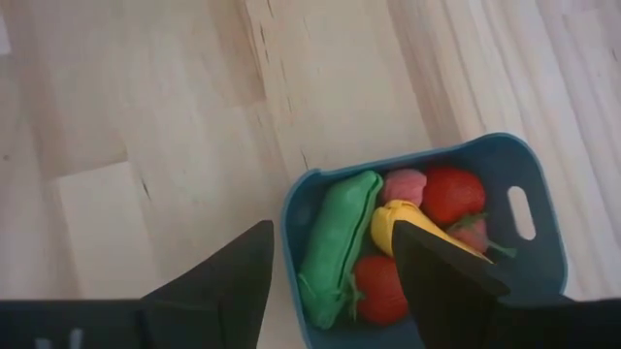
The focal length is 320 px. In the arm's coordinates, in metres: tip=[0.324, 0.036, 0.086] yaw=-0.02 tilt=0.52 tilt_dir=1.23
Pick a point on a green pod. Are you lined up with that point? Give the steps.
Green pod: at (334, 246)
Spot straight below the gripper: (298, 225)
Error right in the picture ~ 0.016 m
Error up in the picture ~ -0.012 m
Picture right, in the arm's axes = (cos(yaw), sin(yaw)) = (cos(-0.02), sin(-0.02)) = (1.000, -0.020)
Picture up, in the arm's axes = (-sin(yaw), cos(yaw)) = (0.020, 1.000)
Move = error right * picture right + error up * picture up = 0.016 * (1.000, -0.020) + (-0.012) * (0.020, 1.000) = (0.016, -0.012) m
New position = tip + move = (0.324, 0.036) + (0.016, -0.012) = (0.340, 0.024) m
Length of the move = sqrt(0.016**2 + (-0.012)**2) = 0.02000 m
Lined up (within 0.02 m)? 0.02000 >= 0.02, so no
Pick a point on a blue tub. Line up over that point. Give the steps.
Blue tub: at (501, 199)
Spot straight below the gripper: (298, 225)
Error right in the picture ~ 0.125 m
Error up in the picture ~ 0.016 m
Picture right, in the arm's axes = (cos(yaw), sin(yaw)) = (cos(-0.02), sin(-0.02)) = (1.000, -0.020)
Picture up, in the arm's axes = (-sin(yaw), cos(yaw)) = (0.020, 1.000)
Move = error right * picture right + error up * picture up = 0.125 * (1.000, -0.020) + 0.016 * (0.020, 1.000) = (0.125, 0.013) m
New position = tip + move = (0.324, 0.036) + (0.125, 0.013) = (0.449, 0.049) m
Length of the move = sqrt(0.125**2 + 0.013**2) = 0.126 m
Lined up already (within 0.02 m)? 0.126 >= 0.02, so no
